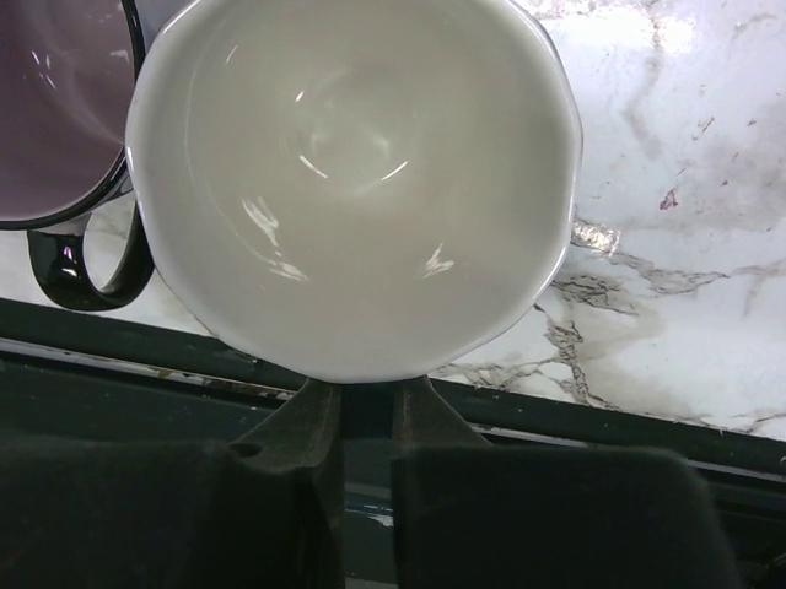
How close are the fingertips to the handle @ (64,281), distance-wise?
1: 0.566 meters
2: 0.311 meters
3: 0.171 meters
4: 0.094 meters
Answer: 4: 0.094 meters
